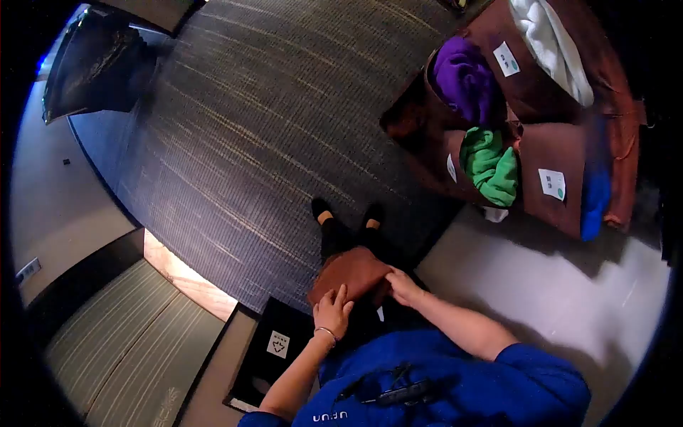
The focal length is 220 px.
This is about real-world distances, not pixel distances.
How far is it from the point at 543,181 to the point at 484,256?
0.731 meters

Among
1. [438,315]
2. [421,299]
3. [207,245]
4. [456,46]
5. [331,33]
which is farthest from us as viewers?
[207,245]

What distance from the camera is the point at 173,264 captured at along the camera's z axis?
1153mm

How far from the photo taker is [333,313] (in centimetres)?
45.5

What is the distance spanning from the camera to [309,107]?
92.4 centimetres

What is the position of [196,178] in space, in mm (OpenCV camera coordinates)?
(-820, -182, 1012)

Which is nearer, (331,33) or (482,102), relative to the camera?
(482,102)

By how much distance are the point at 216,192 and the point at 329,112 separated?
72.8 cm

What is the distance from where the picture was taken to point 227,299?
1.217 metres

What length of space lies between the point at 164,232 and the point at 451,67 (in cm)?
161.1

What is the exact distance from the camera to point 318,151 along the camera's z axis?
980mm

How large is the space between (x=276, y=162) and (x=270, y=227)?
1.084 feet

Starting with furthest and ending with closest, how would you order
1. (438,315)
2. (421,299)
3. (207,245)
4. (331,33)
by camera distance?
1. (207,245)
2. (331,33)
3. (421,299)
4. (438,315)

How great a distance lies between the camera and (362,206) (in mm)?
1040

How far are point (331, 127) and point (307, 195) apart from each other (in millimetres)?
338

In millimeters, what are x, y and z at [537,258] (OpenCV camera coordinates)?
(810, 197, 630)

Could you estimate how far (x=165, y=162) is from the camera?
38.65 inches

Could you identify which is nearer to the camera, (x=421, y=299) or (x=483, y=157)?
(x=483, y=157)

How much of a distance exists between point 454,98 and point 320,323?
52.1 cm

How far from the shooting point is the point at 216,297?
3.987ft

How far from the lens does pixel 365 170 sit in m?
1.002

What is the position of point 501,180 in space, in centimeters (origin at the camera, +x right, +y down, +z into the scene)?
(26.6, -5.1, 29.5)

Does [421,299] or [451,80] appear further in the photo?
[421,299]
